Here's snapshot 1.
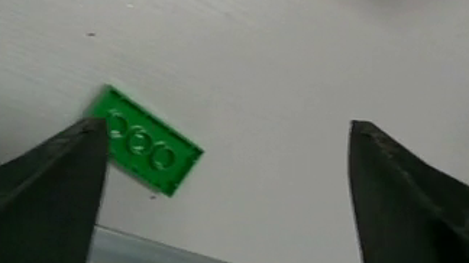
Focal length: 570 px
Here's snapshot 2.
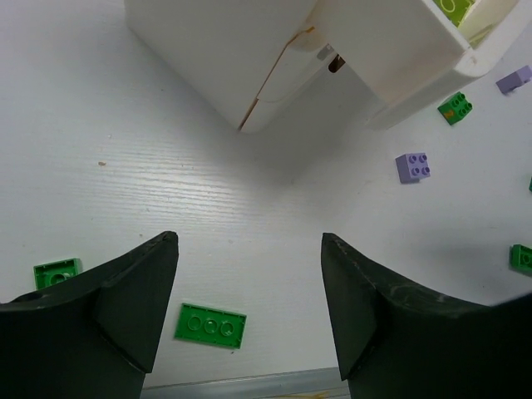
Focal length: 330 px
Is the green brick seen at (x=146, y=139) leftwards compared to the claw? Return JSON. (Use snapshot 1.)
{"value": true}
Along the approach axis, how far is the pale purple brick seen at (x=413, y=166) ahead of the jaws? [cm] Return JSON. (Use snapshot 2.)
{"value_cm": 21.1}
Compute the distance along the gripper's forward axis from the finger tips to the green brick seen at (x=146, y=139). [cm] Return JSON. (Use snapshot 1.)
{"value_cm": 8.1}
